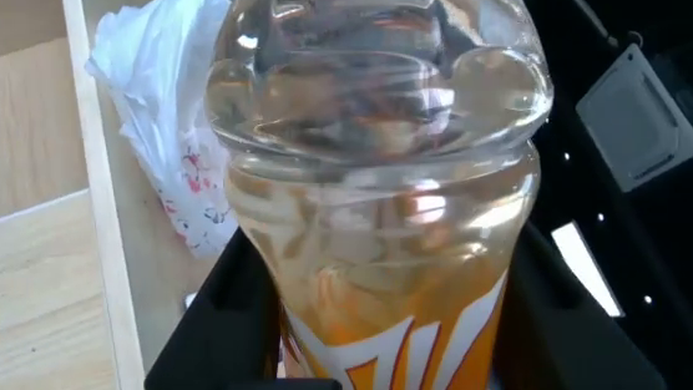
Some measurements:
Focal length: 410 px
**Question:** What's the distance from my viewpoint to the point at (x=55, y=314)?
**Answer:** Approx. 27.2 cm

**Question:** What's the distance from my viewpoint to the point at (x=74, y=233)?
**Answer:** Approx. 29.1 cm

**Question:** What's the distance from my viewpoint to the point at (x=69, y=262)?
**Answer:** Approx. 28.4 cm

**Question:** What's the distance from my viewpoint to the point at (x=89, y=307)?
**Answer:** Approx. 27.0 cm

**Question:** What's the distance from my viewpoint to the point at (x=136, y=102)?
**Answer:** Approx. 29.3 cm

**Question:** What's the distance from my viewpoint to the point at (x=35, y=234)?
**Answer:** Approx. 29.7 cm

